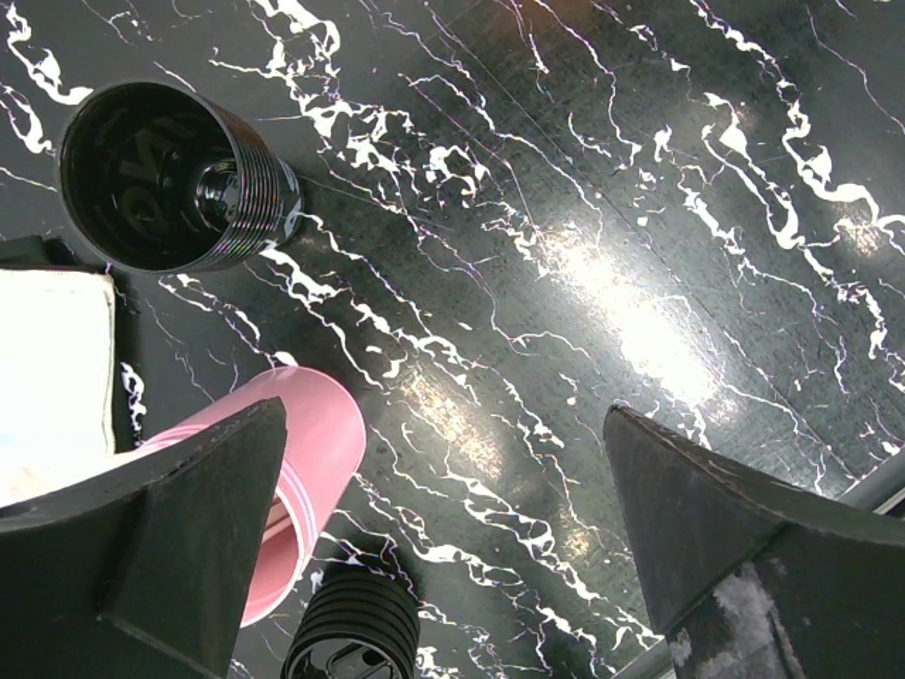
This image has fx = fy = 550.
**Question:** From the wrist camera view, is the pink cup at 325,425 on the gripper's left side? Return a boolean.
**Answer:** true

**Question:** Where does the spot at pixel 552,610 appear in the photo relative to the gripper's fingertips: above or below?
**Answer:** below

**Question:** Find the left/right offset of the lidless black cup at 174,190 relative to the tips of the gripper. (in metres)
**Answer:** left: 0.167 metres

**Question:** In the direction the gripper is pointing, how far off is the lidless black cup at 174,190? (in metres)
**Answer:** approx. 0.200 metres

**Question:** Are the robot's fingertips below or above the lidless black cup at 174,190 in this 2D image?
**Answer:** below

